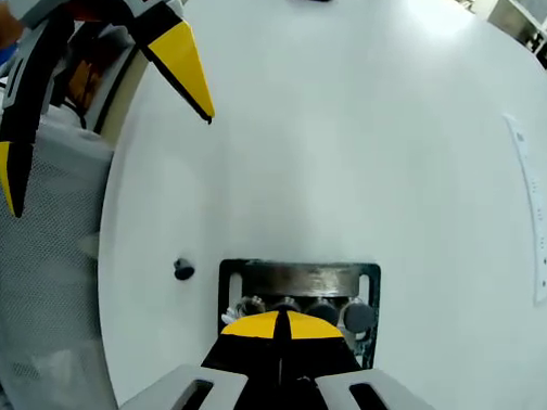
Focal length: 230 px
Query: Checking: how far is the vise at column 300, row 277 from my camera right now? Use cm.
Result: Roughly 14.6 cm from the viewpoint.
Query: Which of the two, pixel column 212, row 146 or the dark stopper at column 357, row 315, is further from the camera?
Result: Farther: pixel column 212, row 146
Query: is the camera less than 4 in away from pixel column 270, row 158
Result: No
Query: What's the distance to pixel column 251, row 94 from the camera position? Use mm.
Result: 238 mm from the camera.
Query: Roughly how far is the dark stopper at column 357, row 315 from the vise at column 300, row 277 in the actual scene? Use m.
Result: Somewhere around 0.046 m.
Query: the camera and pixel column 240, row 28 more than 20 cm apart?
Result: Yes
